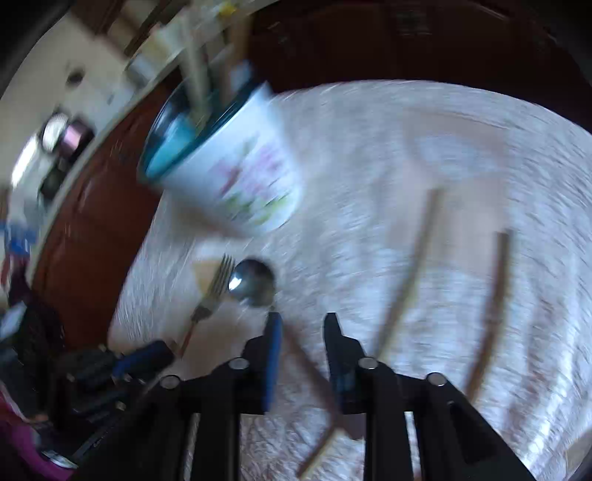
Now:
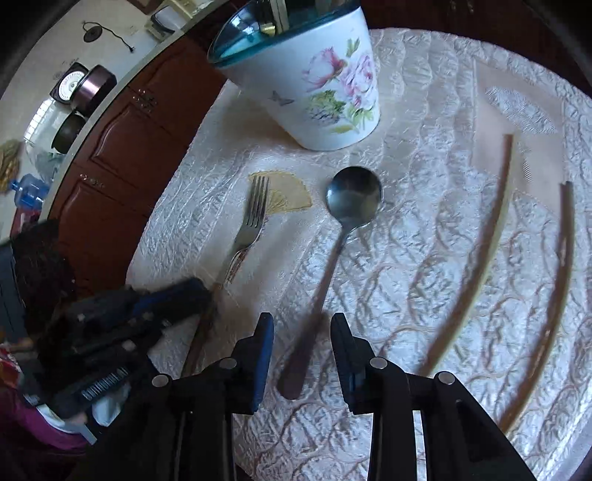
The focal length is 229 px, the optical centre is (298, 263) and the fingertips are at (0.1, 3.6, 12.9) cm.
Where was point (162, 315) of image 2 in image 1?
[137, 376]
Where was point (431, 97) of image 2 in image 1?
[353, 164]
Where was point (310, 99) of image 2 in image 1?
[220, 205]
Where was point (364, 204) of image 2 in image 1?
[264, 293]
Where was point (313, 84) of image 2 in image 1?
[217, 194]
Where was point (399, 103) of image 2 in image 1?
[324, 176]
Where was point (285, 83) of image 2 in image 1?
[195, 196]
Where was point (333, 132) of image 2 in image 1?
[252, 225]
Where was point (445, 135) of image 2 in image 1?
[360, 210]
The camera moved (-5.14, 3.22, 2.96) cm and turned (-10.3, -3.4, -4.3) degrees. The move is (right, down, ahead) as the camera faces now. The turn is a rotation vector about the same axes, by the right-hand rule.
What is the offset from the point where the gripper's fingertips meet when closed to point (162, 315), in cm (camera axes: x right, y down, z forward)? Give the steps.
Same point in image 1: (137, 376)
Lens distortion: too large to triangulate
Depth ≈ 12.9 cm
Right of the camera ≈ -9.0 cm
Down from the camera ≈ 3.4 cm
Offset = (right, down, depth) - fingertips = (-9.0, 3.4, 12.9) - (0.1, 3.6, 12.9) = (-9.1, -0.2, 0.0) cm
Is that point where the fingertips would close? no
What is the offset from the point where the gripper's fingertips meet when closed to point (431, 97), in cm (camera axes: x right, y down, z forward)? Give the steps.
Same point in image 1: (353, 164)
Lens distortion: too large to triangulate
Depth ≈ 14.0 cm
Right of the camera ≈ 12.2 cm
Down from the camera ≈ -15.2 cm
Offset = (right, down, depth) - fingertips = (12.2, -15.2, 14.0) - (0.1, 3.6, 12.9) = (12.1, -18.8, 1.1) cm
Is that point where the fingertips would close? no
